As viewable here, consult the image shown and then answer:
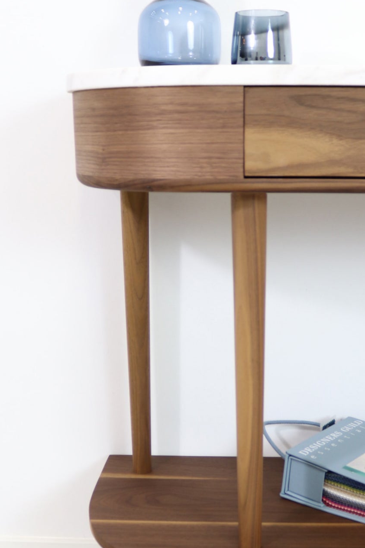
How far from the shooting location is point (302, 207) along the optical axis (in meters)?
1.22

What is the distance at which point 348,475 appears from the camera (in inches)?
41.6

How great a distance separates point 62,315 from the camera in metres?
1.28

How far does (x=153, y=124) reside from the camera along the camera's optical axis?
2.77 ft

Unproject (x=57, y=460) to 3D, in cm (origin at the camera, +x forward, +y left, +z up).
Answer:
(132, 22, -33)

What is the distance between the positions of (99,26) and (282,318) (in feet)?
1.79

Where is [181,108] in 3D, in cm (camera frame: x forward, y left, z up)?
(83, 0, 18)

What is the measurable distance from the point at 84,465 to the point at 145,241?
0.44 meters

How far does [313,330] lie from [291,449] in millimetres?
222

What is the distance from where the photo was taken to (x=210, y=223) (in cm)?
123

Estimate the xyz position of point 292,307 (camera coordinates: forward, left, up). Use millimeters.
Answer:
(1250, -186, -57)

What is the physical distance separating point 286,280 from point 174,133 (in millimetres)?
474

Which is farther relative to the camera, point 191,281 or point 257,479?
point 191,281

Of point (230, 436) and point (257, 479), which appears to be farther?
point (230, 436)

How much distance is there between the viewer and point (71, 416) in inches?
51.4

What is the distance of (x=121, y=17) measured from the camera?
1199 millimetres

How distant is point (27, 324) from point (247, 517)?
1.76 ft

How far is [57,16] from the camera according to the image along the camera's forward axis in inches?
47.5

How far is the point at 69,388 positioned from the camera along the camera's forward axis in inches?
51.1

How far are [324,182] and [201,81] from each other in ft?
0.57
